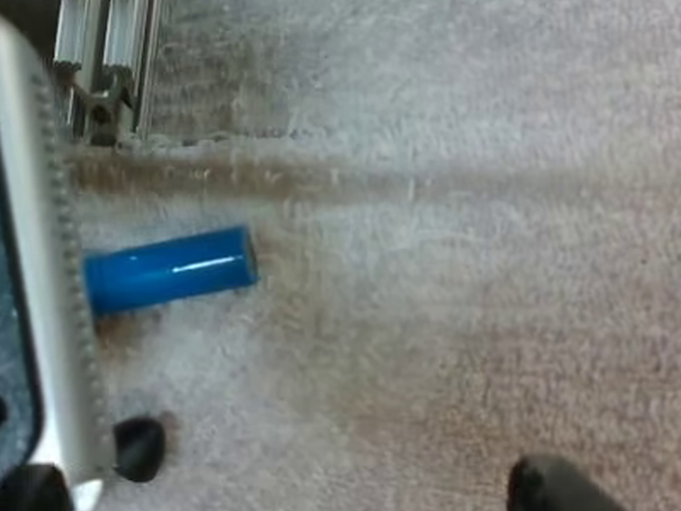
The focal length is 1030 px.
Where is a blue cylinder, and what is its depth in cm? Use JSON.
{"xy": [211, 263], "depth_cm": 30.0}
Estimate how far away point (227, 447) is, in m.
0.308
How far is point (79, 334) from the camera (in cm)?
16.3
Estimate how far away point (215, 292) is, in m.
0.306
